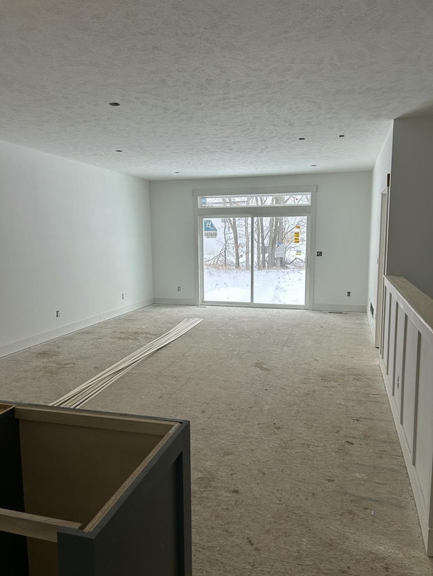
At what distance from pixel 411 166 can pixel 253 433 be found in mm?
3128

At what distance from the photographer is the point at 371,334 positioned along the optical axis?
6.20m

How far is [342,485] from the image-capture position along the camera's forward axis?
8.32 feet

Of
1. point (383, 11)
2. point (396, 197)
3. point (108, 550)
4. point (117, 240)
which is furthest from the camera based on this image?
point (117, 240)

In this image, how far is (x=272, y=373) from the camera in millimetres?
4559

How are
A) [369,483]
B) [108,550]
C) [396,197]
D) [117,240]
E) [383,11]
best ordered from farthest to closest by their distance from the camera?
1. [117,240]
2. [396,197]
3. [369,483]
4. [383,11]
5. [108,550]

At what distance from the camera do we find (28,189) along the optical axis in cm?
561

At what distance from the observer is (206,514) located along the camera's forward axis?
230 centimetres

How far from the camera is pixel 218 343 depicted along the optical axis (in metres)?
5.89

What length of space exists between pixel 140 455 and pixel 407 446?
2095mm

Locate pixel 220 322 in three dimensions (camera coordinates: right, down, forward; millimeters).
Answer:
(67, 617, 7336)

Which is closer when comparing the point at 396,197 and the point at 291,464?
the point at 291,464

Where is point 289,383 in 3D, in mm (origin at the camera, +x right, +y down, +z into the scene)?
(753, 995, 4250)

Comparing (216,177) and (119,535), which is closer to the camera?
(119,535)

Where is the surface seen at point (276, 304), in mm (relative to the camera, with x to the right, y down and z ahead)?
(1274, 346, 8734)

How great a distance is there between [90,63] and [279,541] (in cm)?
315

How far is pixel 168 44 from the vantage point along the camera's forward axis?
2.54 metres

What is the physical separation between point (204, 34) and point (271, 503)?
2.78 m

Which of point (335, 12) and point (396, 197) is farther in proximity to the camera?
point (396, 197)

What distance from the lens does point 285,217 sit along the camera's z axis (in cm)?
845

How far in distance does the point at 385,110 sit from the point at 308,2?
2.23 metres

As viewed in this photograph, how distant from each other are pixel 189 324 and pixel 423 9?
562cm

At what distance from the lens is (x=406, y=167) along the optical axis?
4246 mm
